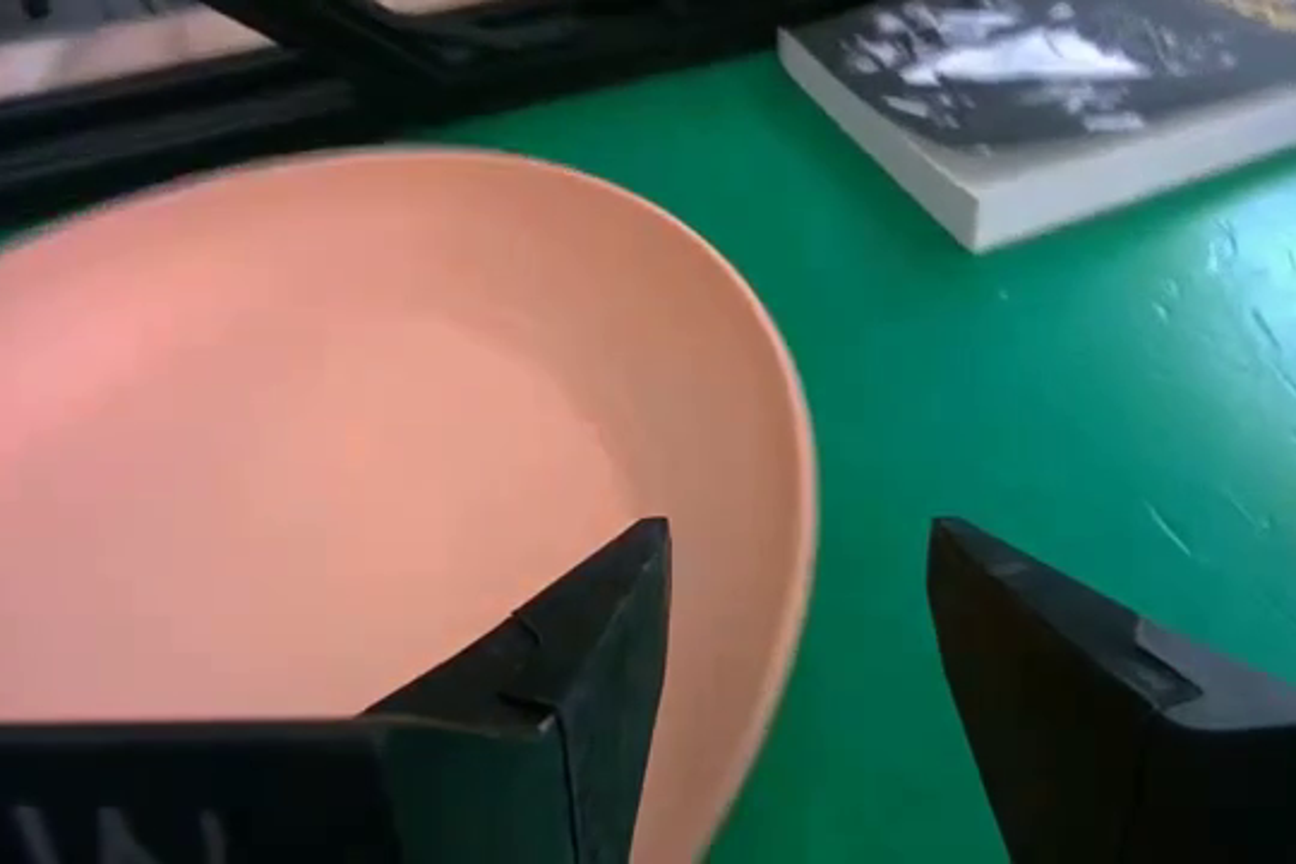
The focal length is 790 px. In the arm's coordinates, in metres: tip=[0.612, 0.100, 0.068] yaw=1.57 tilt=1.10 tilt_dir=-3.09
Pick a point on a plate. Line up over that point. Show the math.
Plate: at (373, 368)
Spot straight below the gripper: (825, 726)
Gap right in the picture ≈ -0.122 m
Gap up in the picture ≈ 0.103 m
Picture right, in the arm's axes = (cos(yaw), sin(yaw)) = (cos(1.57), sin(1.57)) = (0.001, 1.000)
Picture up, in the arm's axes = (-sin(yaw), cos(yaw)) = (-1.000, 0.001)
Move = gap right * picture right + gap up * picture up = -0.122 * (0.001, 1.000) + 0.103 * (-1.000, 0.001) = (-0.103, -0.122) m
Goal = tip + move = (0.612, 0.100) + (-0.103, -0.122) = (0.509, -0.022) m
Length of the move = sqrt((-0.103)^2 + (-0.122)^2) = 0.160 m
Lined up before moving (within 0.02 m)? 0.160 >= 0.02, so no
